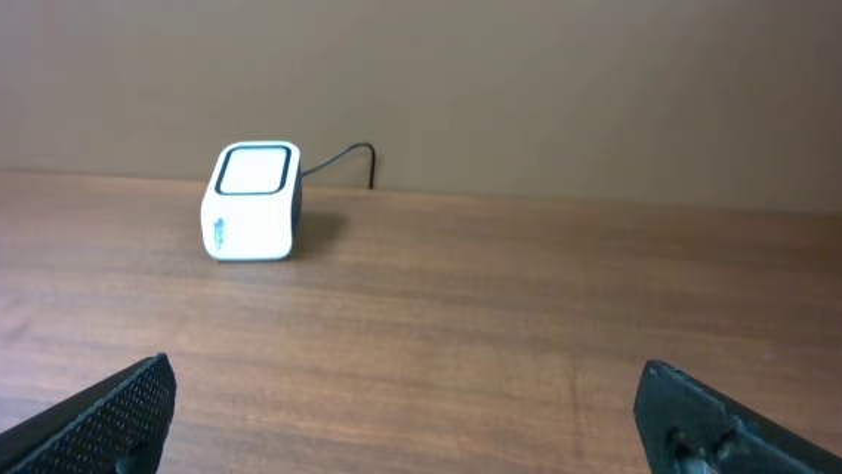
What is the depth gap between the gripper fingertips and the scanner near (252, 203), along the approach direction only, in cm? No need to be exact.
35 cm from the fingertips.
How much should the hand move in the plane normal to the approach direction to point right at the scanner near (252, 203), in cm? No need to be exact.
It's 15 cm to the left and 12 cm down in the gripper's frame.
